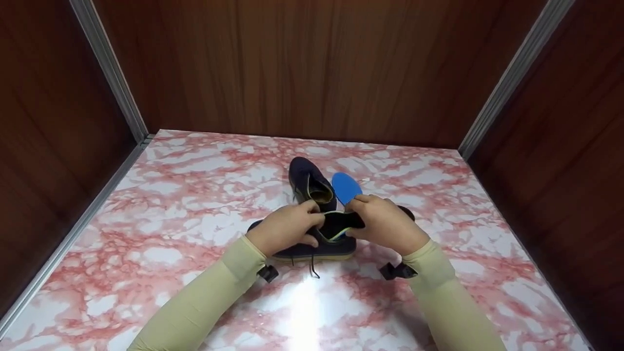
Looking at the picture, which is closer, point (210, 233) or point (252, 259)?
point (252, 259)

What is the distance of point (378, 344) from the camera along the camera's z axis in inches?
19.26

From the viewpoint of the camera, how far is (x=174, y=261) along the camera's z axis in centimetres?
57.2

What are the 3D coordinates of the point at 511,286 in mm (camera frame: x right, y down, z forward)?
(470, 250, 591)

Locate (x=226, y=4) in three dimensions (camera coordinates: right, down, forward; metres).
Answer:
(-0.209, -0.447, 0.664)

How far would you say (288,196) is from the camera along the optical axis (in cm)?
74.0

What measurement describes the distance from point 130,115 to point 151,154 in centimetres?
15.6

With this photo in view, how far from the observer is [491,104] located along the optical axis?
0.846 metres

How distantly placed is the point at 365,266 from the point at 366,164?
0.375 metres

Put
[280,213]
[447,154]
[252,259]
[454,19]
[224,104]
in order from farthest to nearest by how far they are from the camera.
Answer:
[447,154]
[224,104]
[454,19]
[280,213]
[252,259]

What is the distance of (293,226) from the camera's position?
0.495 metres

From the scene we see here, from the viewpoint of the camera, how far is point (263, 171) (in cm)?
80.3

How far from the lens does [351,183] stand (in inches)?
30.93

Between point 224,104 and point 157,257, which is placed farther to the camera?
point 224,104

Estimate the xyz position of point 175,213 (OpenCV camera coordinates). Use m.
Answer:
(-0.340, 0.093, 0.666)

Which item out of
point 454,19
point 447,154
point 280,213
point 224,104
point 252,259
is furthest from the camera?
point 447,154

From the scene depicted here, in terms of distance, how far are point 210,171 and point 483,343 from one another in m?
0.751

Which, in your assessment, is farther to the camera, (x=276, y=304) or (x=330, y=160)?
(x=330, y=160)

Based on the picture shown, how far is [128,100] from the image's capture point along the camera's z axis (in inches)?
32.30

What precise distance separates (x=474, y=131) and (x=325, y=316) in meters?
0.824

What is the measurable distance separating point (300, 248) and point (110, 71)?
0.751m

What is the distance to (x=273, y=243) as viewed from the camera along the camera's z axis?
478 millimetres

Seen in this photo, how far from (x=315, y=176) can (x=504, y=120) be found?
665 millimetres
